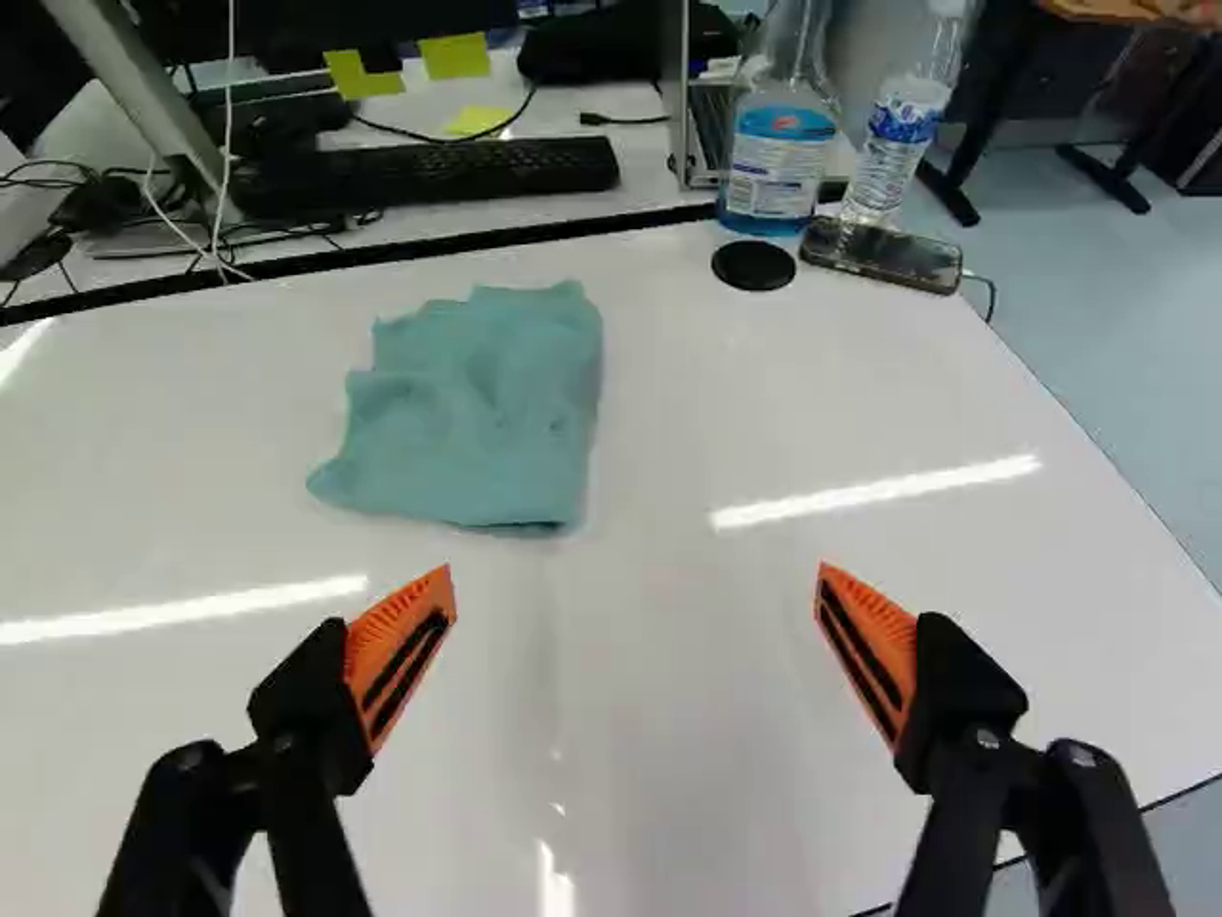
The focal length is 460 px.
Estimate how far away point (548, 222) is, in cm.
53.3
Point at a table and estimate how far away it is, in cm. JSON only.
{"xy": [688, 765], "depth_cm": 24.7}
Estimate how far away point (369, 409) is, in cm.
35.9
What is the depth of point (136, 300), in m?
0.47
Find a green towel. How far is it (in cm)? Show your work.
Position in the image: (466, 411)
Opposite edges: (346, 379), (597, 415)
Size in pixels = √((597 − 346)² + (415 − 379)²) = 254 px
True size ≈ 20.0 cm
Depth = focal length × true size ÷ size in pixels = 460 × 20.0 ÷ 254 = 36.2 cm
